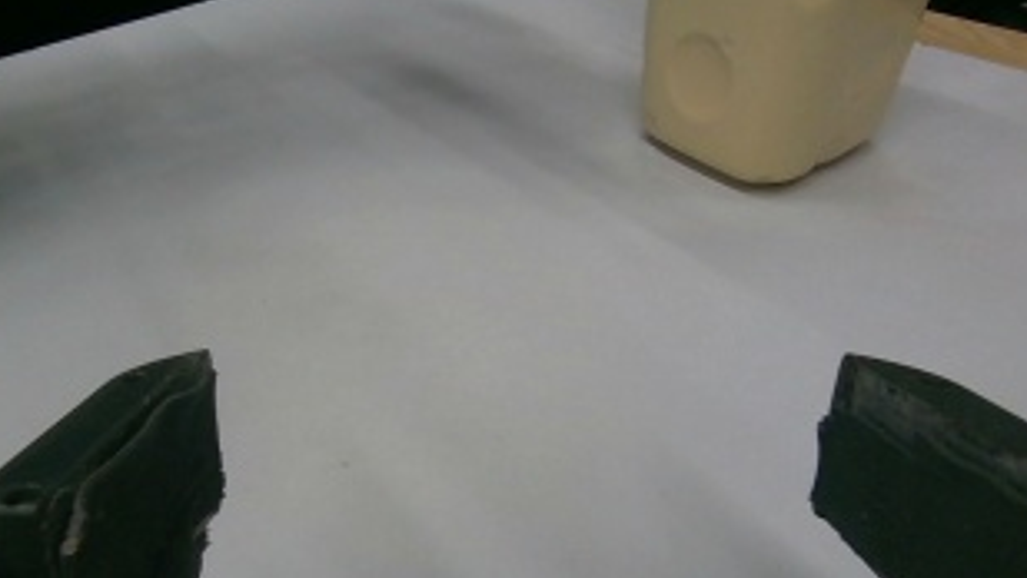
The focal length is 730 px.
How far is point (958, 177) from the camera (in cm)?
28.6
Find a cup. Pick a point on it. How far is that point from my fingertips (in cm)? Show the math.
Where the fingertips would meet: at (501, 393), depth ≈ 11.2 cm
Cup: at (782, 58), depth ≈ 24.8 cm
Ahead = object depth - fingertip depth = 24.8 - 11.2 = 13.6 cm
Right of the fingertips ≈ 10.8 cm
Down from the fingertips ≈ -10.8 cm
Straight-line distance = sqrt(ahead^2 + right^2 + down^2) = sqrt(13.6^2 + 10.8^2 + (-10.8)^2) = 20.5 cm
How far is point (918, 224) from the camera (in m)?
0.27
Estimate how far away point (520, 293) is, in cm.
26.1
